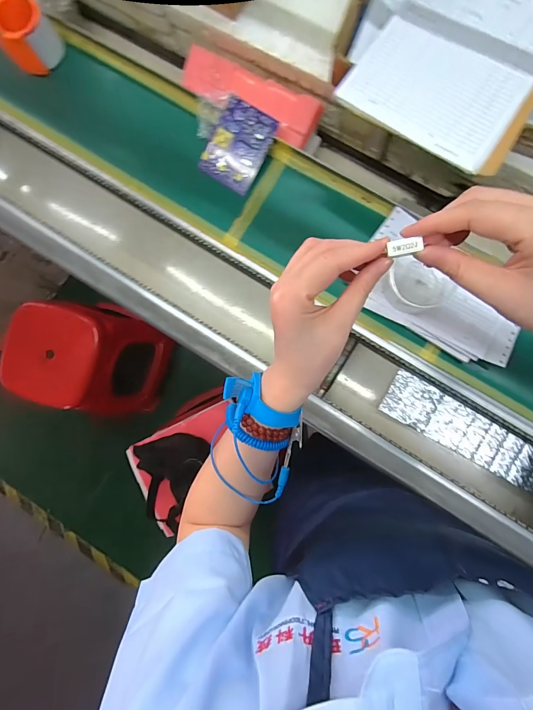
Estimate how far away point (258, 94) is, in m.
0.559
